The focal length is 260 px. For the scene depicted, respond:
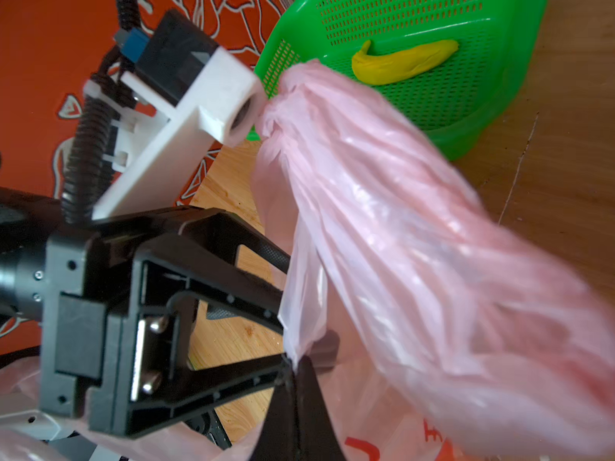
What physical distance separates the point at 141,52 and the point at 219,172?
0.50 m

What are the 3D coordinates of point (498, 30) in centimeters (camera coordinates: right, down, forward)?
(24.0, -23.5, 32.8)

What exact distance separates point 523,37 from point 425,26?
206 mm

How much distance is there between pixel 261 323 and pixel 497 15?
17.69 inches

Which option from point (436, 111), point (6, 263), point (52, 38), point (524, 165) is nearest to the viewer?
point (6, 263)

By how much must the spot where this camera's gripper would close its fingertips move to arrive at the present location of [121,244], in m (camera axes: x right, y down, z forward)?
(-0.066, -0.043, 0.000)

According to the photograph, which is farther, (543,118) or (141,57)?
(543,118)

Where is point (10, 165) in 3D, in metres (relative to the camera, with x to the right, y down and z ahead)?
(-0.506, -0.103, 0.414)

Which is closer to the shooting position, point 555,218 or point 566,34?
point 555,218

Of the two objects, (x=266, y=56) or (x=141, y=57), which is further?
(x=266, y=56)

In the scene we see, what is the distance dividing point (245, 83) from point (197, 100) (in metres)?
0.02

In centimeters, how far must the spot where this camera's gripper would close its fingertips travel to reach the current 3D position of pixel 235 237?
8.6

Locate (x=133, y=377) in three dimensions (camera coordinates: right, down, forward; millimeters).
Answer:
(-58, 46, 85)

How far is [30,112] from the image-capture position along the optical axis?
1.332 feet

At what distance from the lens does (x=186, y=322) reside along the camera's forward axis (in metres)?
0.10

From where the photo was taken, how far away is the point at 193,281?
0.296ft

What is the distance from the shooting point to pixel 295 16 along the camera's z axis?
1.429 feet

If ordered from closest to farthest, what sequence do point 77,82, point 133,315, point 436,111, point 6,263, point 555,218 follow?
point 133,315, point 6,263, point 555,218, point 436,111, point 77,82

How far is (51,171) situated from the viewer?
45.2 centimetres

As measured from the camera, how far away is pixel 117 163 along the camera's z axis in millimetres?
113

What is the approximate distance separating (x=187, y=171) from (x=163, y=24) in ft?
0.18

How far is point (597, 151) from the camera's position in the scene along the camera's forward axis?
0.25 m

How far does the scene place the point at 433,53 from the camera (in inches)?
13.43

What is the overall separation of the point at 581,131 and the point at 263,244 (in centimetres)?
32.4

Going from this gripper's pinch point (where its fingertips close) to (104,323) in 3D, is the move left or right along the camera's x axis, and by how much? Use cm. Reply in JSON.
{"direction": "left", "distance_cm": 6.2}

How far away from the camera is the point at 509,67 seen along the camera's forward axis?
0.22 meters
